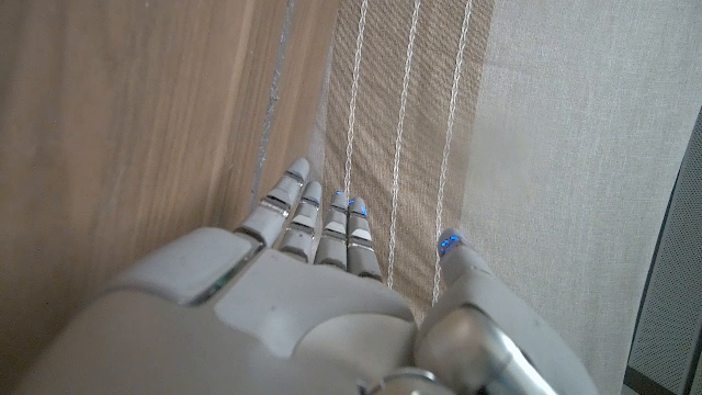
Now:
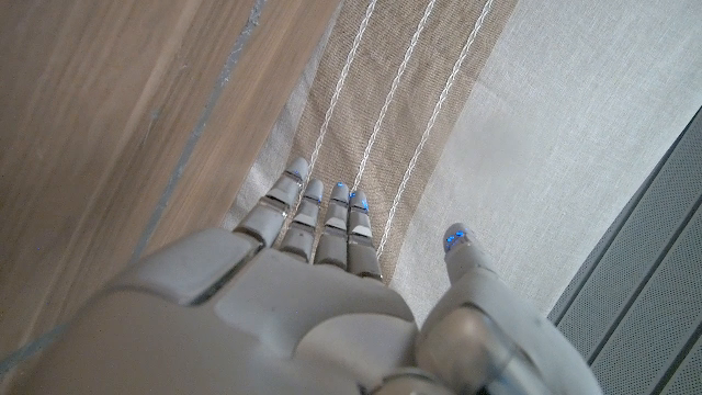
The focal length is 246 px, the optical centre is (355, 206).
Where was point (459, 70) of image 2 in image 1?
[462, 61]
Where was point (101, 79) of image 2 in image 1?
[175, 214]
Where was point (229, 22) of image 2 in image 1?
[257, 109]
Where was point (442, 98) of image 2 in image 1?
[454, 93]
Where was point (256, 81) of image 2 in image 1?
[283, 149]
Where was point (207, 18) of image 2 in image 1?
[241, 114]
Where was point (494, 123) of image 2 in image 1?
[515, 97]
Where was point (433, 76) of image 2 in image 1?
[439, 76]
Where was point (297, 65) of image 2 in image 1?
[309, 117]
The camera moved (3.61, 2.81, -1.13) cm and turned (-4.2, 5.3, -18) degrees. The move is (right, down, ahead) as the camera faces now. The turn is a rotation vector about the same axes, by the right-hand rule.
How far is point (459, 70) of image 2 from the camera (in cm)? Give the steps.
In image 1: (462, 61)
Lens distortion: small, but non-square pixels can throw off triangulation
Depth by eye ≈ 52.7 cm
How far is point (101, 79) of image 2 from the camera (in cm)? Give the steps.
In image 1: (175, 214)
Lens distortion: small, but non-square pixels can throw off triangulation
Depth by eye ≈ 14.4 cm
